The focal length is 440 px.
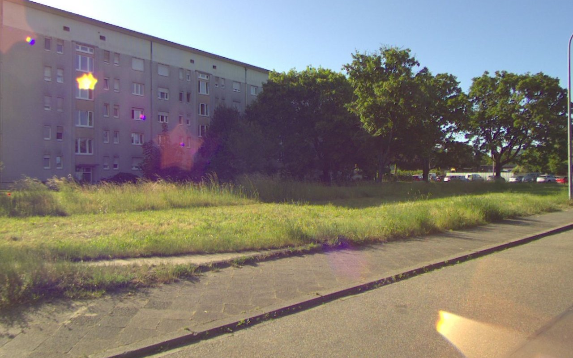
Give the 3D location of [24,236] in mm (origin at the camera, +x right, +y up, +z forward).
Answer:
(-4922, -1043, 7797)

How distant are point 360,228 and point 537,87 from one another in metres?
54.9

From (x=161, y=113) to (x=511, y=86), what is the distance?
1600 inches

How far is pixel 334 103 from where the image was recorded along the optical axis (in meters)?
50.2

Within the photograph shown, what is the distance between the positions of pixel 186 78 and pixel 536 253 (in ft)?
158

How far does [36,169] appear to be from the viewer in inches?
1479

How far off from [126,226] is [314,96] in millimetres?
41697

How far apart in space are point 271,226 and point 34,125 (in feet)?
120

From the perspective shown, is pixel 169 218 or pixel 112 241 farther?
pixel 169 218

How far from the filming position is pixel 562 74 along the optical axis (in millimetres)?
56684

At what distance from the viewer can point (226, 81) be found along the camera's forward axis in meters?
58.6

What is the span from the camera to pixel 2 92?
3496 centimetres

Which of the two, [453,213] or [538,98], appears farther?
[538,98]

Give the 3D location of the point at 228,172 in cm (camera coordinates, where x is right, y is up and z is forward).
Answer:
(-501, 50, 3794)

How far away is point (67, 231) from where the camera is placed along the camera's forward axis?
28.4 feet

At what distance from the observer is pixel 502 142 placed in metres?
58.0

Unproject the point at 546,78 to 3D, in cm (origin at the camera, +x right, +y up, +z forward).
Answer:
(3047, 1149, 5743)

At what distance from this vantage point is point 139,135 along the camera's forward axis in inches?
1860

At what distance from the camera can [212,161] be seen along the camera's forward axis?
37.4 meters

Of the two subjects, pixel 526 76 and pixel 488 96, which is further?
pixel 488 96

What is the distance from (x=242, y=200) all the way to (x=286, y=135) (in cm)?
3328

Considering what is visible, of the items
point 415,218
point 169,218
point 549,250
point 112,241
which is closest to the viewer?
point 112,241

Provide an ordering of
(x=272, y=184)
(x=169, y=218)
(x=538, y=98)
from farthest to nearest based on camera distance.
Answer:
(x=538, y=98) > (x=272, y=184) > (x=169, y=218)
